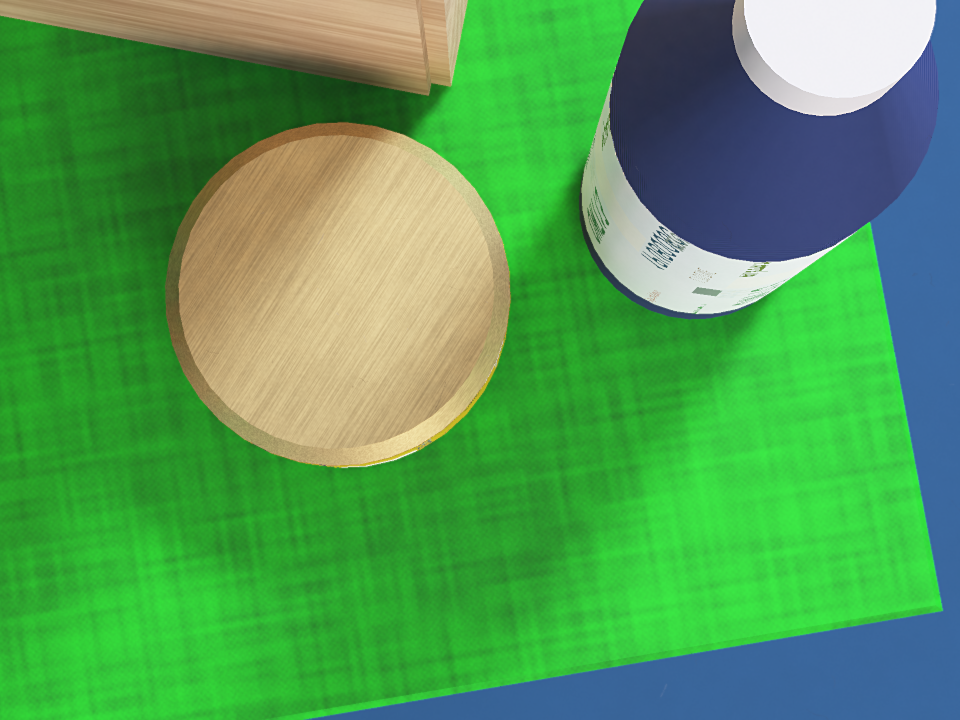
* **camera proximity the bottle at (752, 142) vs the can at (338, 295):** the bottle
* **camera depth of the spot at (433, 41):** 42.3 cm
* **depth of the spot at (791, 269):** 37.1 cm
* **measured depth of the spot at (316, 275):** 42.8 cm
